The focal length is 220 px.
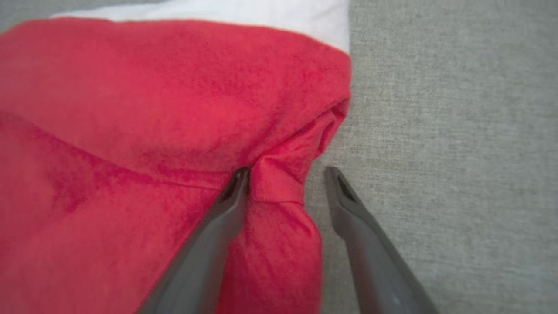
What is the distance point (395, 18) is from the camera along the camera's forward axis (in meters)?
0.10

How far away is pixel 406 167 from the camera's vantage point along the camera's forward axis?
85 millimetres

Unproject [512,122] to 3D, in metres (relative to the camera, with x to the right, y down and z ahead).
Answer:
(0.097, -0.014, 0.084)

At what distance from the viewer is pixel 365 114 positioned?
9.2 cm

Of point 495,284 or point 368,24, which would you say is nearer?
point 495,284

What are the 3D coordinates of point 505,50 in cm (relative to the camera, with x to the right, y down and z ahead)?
(10.4, -4.8, 9.1)

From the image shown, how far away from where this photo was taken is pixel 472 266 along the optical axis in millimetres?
75

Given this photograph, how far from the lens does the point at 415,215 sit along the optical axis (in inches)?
3.18

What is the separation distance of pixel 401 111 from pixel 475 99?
32mm

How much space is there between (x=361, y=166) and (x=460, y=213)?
4.0cm

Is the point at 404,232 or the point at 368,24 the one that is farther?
the point at 368,24

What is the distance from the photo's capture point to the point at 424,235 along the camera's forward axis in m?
0.08

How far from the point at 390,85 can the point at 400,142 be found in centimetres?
2.6

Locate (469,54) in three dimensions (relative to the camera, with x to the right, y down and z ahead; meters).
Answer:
(0.086, -0.046, 0.093)

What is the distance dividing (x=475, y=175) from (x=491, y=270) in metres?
0.04

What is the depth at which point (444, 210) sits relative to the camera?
8.0 cm

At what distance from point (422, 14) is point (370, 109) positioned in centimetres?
5.8

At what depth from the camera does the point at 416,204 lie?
8.2cm

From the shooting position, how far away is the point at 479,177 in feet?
0.27

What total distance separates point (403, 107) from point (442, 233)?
5.1 cm
